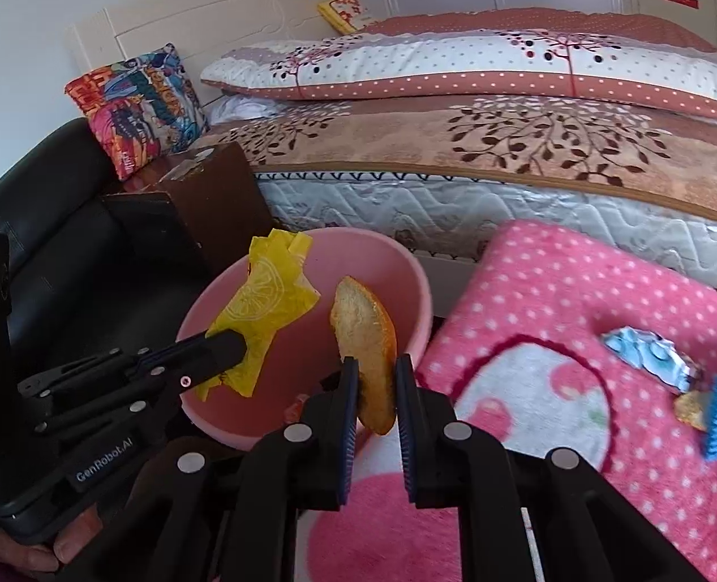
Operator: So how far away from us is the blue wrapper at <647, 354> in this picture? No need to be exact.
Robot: 171 mm.
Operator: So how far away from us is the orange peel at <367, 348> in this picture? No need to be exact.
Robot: 131 mm.
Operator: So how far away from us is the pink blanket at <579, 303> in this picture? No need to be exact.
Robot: 230 mm.
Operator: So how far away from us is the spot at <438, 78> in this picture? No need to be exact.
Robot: 590 mm.
